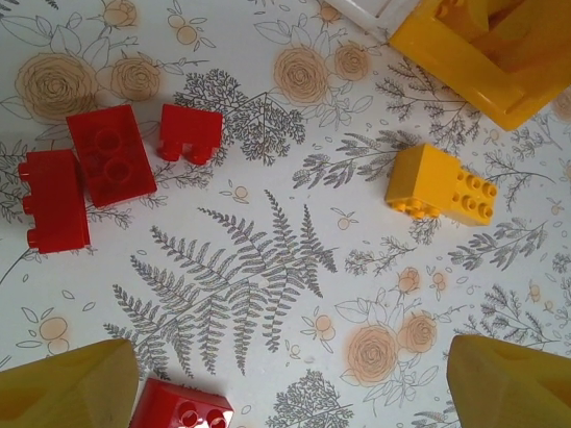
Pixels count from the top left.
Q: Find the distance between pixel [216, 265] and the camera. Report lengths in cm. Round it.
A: 24 cm.
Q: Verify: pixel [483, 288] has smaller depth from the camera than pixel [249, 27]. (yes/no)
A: No.
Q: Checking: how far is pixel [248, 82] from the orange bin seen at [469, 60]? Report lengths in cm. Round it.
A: 15 cm.
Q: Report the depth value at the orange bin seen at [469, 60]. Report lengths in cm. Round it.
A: 27 cm.
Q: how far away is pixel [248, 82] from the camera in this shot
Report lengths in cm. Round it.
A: 26 cm.
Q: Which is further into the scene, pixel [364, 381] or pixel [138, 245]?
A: Pixel [364, 381].
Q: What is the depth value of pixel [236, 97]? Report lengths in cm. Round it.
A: 26 cm.
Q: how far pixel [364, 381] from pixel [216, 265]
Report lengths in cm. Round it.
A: 13 cm.
